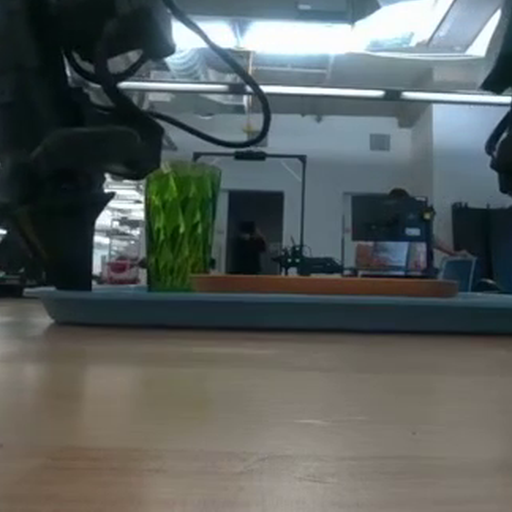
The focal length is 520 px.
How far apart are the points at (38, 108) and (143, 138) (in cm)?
8.5
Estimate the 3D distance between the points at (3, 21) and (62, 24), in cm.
3.9
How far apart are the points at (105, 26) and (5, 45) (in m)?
0.064
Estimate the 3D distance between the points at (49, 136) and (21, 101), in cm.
8.4
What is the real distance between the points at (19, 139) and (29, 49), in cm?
6.0
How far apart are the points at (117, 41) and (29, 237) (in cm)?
14.1
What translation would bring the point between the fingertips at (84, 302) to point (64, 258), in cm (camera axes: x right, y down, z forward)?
-0.7, -3.1, -1.4
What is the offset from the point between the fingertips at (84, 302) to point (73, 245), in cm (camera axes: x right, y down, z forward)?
-0.3, -3.9, -1.0
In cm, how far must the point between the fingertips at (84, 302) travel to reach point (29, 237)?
5.6
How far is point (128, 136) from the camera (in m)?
0.292
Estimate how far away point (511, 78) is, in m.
0.393
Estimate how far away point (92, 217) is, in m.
0.342
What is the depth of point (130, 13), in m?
0.326
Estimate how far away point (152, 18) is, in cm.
33.0
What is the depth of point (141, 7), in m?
0.325
